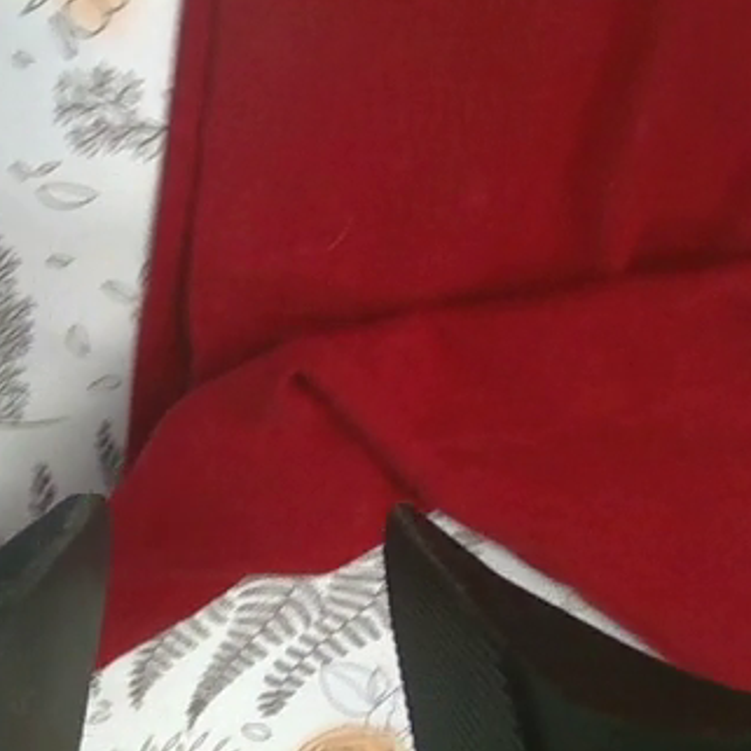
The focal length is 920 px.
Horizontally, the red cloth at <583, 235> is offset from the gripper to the right.
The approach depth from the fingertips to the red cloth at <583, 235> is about 3.7 inches.
